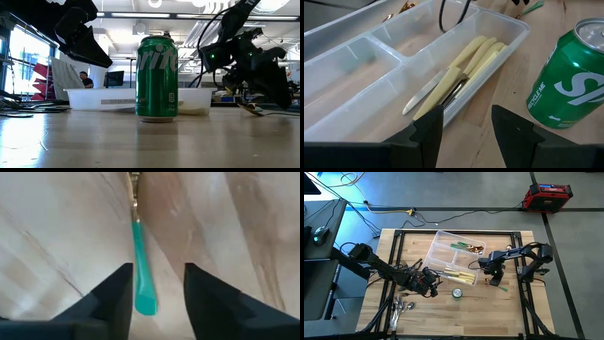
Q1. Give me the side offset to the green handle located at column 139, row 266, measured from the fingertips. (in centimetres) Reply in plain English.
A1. Measured left/right from the fingertips, the green handle located at column 139, row 266 sits 0.9 cm to the left.

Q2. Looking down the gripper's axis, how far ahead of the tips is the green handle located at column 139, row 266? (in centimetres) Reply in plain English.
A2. The fingertips would draw even with the green handle located at column 139, row 266 after a forward move of 2.8 cm.

